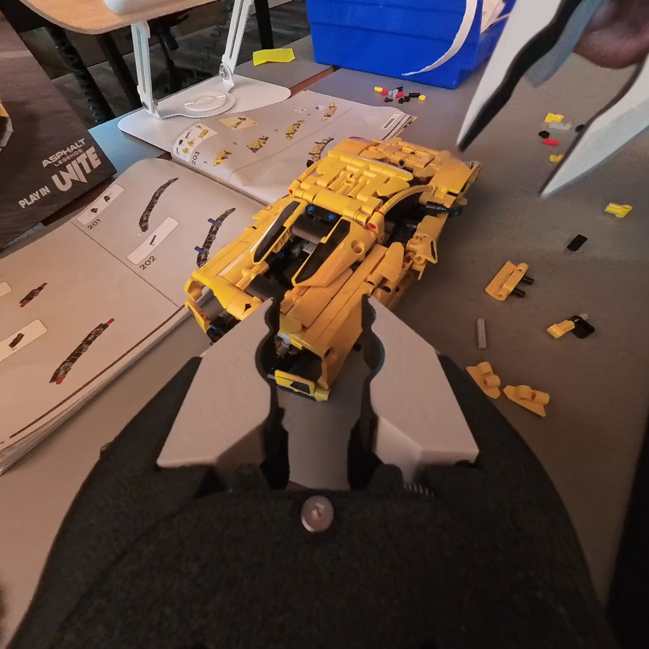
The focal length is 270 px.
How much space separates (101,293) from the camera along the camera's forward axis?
8.84 inches

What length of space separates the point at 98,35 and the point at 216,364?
6.882ft

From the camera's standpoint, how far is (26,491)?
0.510ft

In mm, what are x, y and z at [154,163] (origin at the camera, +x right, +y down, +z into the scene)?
(-183, -174, 294)

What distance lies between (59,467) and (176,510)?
17.4cm

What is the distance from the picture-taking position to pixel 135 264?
9.41 inches

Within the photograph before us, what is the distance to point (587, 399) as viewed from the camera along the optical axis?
166mm

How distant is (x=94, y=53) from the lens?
2449 millimetres

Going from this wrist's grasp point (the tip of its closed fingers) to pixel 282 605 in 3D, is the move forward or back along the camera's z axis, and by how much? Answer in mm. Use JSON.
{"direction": "back", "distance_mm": 113}

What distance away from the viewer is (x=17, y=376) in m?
0.19

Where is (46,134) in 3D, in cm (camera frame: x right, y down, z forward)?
(-26.6, -18.2, 26.1)

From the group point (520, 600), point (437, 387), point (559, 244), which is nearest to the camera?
point (520, 600)

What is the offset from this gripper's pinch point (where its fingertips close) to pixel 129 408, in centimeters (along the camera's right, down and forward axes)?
(-12.7, 6.9, 2.5)

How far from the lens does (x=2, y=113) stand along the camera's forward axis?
23.4 cm

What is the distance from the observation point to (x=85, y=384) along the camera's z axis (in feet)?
0.59

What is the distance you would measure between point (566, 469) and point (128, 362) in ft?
0.91

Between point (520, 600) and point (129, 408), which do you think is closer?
point (520, 600)

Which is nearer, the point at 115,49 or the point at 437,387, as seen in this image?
the point at 437,387

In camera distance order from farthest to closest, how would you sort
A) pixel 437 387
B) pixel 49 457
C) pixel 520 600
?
pixel 49 457 > pixel 437 387 > pixel 520 600

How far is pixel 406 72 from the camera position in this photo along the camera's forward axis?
16.65 inches

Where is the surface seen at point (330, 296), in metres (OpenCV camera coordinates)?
(0.003, -0.016, 0.156)

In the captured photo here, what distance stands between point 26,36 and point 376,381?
4.36 metres

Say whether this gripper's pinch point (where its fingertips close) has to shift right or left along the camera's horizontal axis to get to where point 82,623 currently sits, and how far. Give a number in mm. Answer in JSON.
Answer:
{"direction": "left", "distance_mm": 34}

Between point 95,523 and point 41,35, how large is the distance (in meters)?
4.34

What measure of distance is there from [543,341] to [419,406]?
169 mm

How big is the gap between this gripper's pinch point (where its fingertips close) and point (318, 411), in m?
0.07

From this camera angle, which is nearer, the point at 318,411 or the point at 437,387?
the point at 437,387
